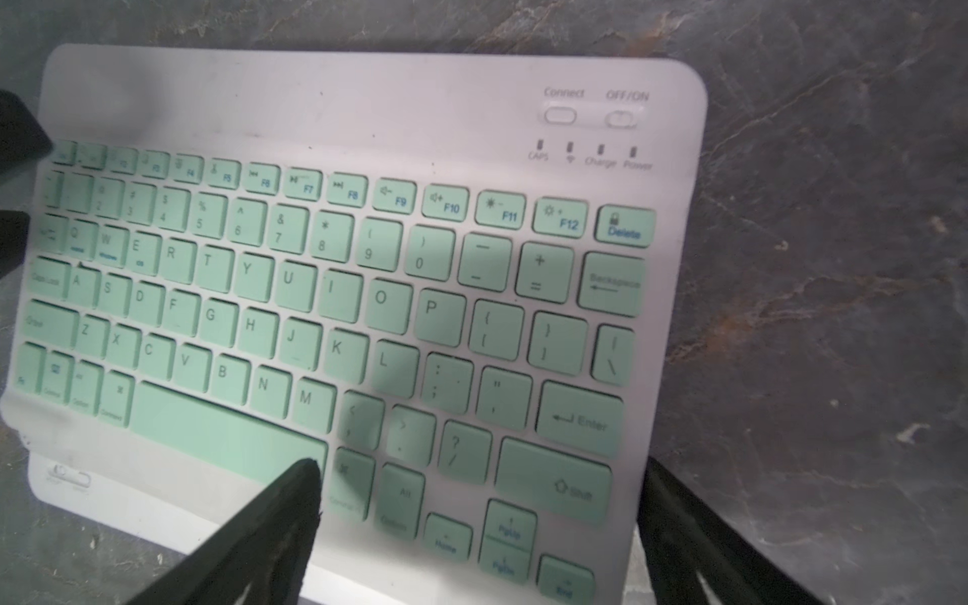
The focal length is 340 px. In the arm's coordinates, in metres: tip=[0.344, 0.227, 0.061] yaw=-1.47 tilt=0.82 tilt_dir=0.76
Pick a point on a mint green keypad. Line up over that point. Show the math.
Mint green keypad: pixel (448, 372)
Where the gripper would land: (478, 486)
Offset right in the picture ≈ -0.007 m
Offset up in the picture ≈ 0.029 m
Picture right, in the arm's axes = (cos(yaw), sin(yaw)) = (cos(-1.47), sin(-1.47)) = (0.101, -0.995)
Picture up, in the arm's axes = (-sin(yaw), cos(yaw)) = (0.995, 0.101)
Move = offset right * picture right + offset up * picture up = -0.007 * (0.101, -0.995) + 0.029 * (0.995, 0.101) = (0.028, 0.010) m
Target = tip + move = (0.344, 0.227) + (0.028, 0.010) = (0.372, 0.237) m
Distance to move = sqrt(0.028^2 + 0.010^2) = 0.030 m
Already lined up (within 0.02 m)? 0.030 >= 0.02, so no
